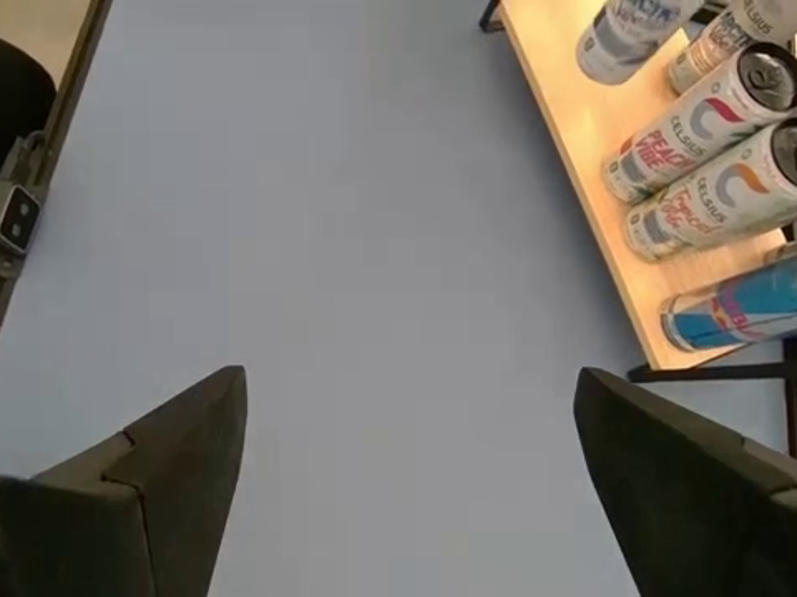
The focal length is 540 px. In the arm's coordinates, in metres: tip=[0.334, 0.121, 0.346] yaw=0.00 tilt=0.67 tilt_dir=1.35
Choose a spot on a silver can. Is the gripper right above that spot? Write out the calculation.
Silver can: pixel (781, 166)
Going straight down, the gripper lands at: (309, 443)
Gap right in the image ~ 0.286 m
Gap up in the image ~ 0.172 m
Image right, in the arm's axes = (cos(yaw), sin(yaw)) = (cos(0.00), sin(0.00)) = (1.000, 0.000)
Image up, in the arm's axes = (-sin(yaw), cos(yaw)) = (0.000, 1.000)
Move = gap right * image right + gap up * image up = 0.286 * (1.000, 0.000) + 0.172 * (0.000, 1.000) = (0.286, 0.172) m
Goal = tip + move = (0.334, 0.121) + (0.286, 0.172) = (0.620, 0.293) m
Distance to move = sqrt(0.286**2 + 0.172**2) = 0.334 m
Lined up (within 0.02 m)? 0.334 >= 0.02, so no
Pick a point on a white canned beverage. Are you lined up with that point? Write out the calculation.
White canned beverage: pixel (748, 97)
Going straight down, the gripper lands at: (309, 443)
Gap right in the image ~ 0.270 m
Gap up in the image ~ 0.222 m
Image right, in the arm's axes = (cos(yaw), sin(yaw)) = (cos(0.00), sin(0.00)) = (1.000, 0.000)
Image up, in the arm's axes = (-sin(yaw), cos(yaw)) = (0.000, 1.000)
Move = gap right * image right + gap up * image up = 0.270 * (1.000, 0.000) + 0.222 * (0.000, 1.000) = (0.270, 0.222) m
Goal = tip + move = (0.334, 0.121) + (0.270, 0.222) = (0.604, 0.343) m
Distance to move = sqrt(0.270**2 + 0.222**2) = 0.350 m
Lined up (within 0.02 m)? 0.350 >= 0.02, so no
